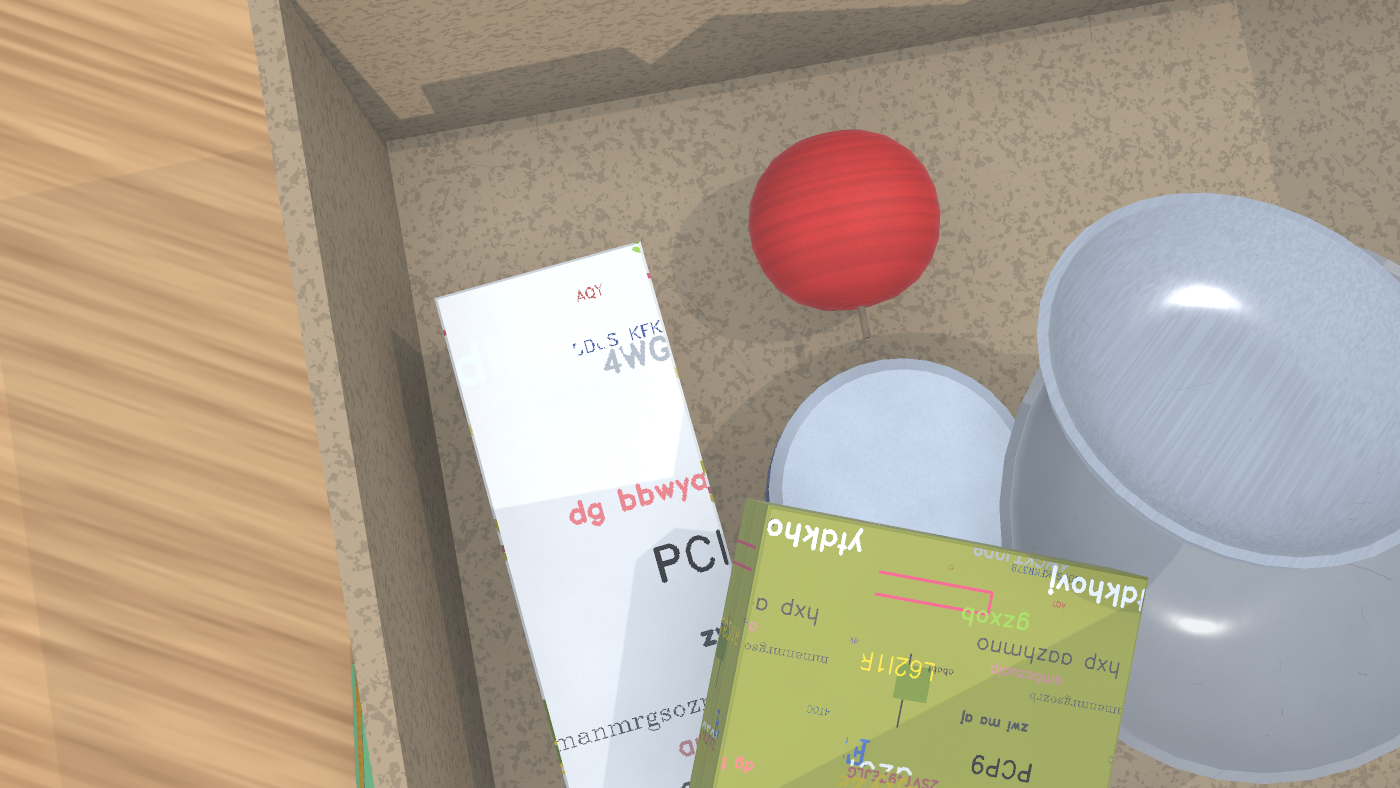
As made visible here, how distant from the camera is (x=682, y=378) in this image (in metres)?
0.62

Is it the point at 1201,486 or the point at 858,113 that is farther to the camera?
the point at 858,113

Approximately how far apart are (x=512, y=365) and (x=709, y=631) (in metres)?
0.09

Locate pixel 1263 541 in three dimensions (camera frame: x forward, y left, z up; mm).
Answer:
(474, -144, -38)

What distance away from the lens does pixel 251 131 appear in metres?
0.64

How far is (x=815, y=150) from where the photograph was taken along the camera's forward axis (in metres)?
0.58

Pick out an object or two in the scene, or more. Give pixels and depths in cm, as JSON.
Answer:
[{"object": "box", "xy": [597, 509], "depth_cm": 52.6}]

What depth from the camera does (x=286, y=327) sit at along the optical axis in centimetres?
62.8

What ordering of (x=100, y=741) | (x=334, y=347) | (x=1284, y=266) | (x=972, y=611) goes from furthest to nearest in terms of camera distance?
(x=100, y=741) → (x=1284, y=266) → (x=972, y=611) → (x=334, y=347)

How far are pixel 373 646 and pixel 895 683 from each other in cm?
13.4

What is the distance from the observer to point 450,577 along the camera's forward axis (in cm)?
59.2

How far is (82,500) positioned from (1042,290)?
1.080 feet

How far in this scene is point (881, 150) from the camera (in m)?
0.58

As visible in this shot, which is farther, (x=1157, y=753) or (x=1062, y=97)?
(x=1062, y=97)

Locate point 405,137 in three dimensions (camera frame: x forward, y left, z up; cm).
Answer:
(63.1, 10.0, 8.7)

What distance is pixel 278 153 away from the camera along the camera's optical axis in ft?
1.51

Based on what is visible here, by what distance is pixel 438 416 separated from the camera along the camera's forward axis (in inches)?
24.47

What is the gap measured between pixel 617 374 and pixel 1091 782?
17.1cm
